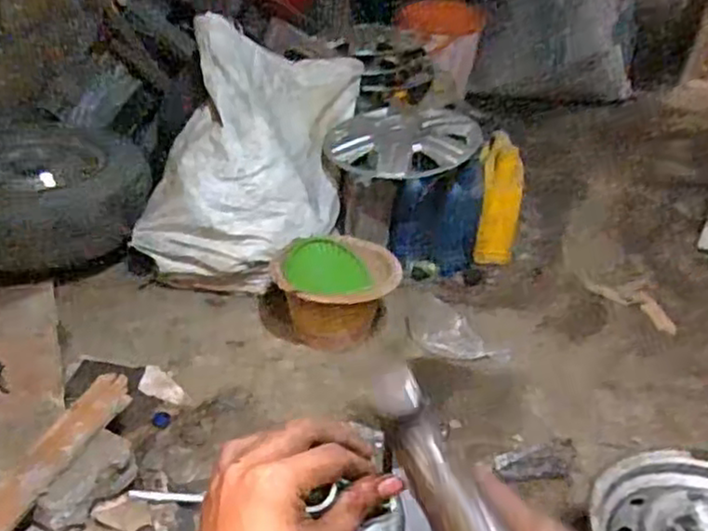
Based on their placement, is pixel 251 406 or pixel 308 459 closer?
pixel 308 459

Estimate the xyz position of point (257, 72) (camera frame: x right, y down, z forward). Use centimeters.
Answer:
(-22.0, -43.0, 158.2)

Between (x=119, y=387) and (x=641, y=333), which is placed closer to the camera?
(x=119, y=387)

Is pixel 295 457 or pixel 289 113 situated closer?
pixel 295 457

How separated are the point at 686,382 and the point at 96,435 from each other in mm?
1094

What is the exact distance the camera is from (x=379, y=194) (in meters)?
1.664

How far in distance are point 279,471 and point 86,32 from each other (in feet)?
5.682

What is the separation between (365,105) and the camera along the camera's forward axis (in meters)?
1.877

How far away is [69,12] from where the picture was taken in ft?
5.782

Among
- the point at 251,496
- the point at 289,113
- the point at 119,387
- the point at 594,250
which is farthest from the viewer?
the point at 594,250

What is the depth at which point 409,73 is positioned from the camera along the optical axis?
1.929m

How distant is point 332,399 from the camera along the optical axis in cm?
127.2

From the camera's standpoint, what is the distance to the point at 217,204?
1.462 meters

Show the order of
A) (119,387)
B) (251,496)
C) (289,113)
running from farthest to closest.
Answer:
1. (289,113)
2. (119,387)
3. (251,496)

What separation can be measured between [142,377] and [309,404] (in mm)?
323

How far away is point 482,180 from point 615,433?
2.066 ft

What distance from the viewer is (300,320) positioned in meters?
1.344

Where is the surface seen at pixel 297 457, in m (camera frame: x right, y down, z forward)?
(-0.031, 0.104, 0.379)

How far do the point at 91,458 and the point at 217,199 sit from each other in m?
0.644

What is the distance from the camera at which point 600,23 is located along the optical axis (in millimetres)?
2721

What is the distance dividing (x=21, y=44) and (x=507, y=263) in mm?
1301

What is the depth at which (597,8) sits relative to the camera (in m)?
2.692

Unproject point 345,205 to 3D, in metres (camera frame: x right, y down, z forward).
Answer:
(-0.025, -0.141, 1.686)
